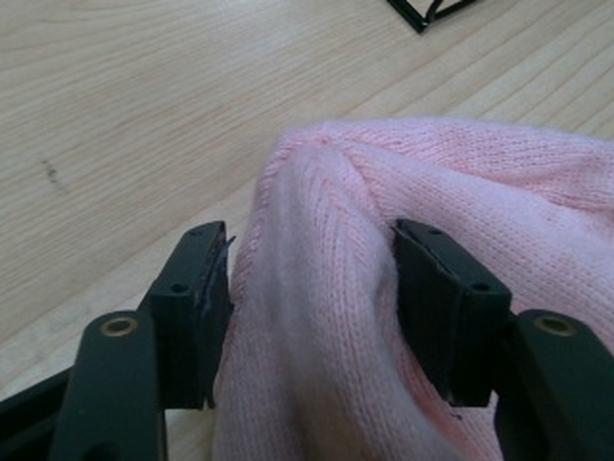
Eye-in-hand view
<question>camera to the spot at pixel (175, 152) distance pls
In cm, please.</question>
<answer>about 14.2 cm</answer>
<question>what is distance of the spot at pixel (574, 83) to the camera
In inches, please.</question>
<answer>about 6.9 in</answer>
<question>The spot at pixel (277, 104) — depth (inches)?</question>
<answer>about 6.1 in</answer>
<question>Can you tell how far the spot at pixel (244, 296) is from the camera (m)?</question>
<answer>about 0.101 m</answer>
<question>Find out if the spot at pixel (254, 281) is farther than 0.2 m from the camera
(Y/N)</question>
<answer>N</answer>
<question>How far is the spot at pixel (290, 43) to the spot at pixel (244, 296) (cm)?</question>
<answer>about 11.2 cm</answer>
